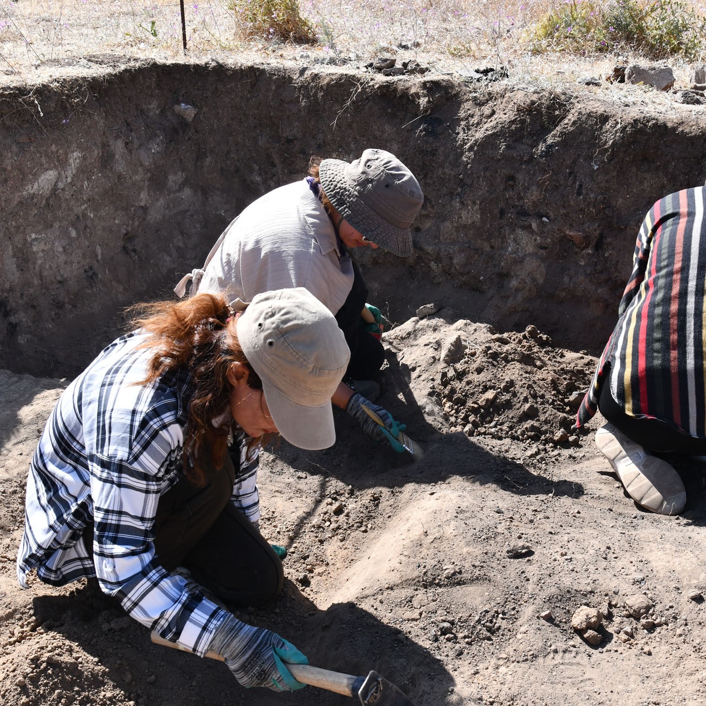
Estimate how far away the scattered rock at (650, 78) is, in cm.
520.3
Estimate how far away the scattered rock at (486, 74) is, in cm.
522.3
